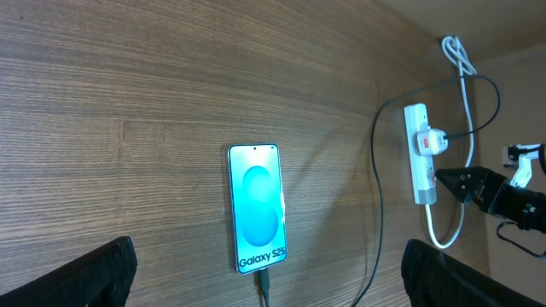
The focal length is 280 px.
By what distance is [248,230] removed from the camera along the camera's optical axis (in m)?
0.315

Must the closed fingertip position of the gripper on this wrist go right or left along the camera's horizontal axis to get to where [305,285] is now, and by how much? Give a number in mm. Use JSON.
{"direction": "right", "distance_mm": 45}

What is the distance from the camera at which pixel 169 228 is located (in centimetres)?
27.1

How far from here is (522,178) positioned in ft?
1.455

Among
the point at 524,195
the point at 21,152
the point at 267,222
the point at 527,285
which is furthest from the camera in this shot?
the point at 527,285

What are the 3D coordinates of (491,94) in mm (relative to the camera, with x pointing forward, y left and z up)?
(813, -650, 179)

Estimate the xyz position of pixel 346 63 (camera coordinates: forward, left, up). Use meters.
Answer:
(0.463, -0.123, 0.152)

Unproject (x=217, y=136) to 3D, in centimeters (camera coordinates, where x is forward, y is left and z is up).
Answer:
(31.0, 6.2, 2.0)

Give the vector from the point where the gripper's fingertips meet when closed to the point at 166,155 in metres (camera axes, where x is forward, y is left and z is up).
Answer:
(0.179, 0.105, 0.032)

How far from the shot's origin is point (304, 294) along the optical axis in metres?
0.367

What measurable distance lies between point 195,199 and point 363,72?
368 millimetres

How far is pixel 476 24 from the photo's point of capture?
2.102 ft

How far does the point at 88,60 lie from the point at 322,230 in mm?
341

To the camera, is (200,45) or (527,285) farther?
(527,285)

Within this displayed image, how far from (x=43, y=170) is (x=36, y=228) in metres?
0.046

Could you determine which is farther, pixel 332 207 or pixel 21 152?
pixel 332 207

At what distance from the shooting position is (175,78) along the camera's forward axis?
0.939 ft

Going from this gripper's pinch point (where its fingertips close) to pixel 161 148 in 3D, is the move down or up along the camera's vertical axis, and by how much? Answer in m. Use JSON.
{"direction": "up", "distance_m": 0.039}

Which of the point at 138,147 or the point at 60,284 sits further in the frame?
the point at 138,147

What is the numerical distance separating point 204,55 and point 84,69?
0.117 meters

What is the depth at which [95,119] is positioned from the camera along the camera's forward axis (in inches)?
9.48

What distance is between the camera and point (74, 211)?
22.6 cm

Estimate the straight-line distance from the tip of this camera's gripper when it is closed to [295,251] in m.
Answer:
0.286

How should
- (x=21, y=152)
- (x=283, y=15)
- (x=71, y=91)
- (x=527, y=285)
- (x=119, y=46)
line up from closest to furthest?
(x=21, y=152) < (x=71, y=91) < (x=119, y=46) < (x=283, y=15) < (x=527, y=285)

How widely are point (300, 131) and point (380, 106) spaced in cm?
21.2

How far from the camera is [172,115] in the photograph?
0.281 meters

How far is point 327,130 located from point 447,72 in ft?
1.696
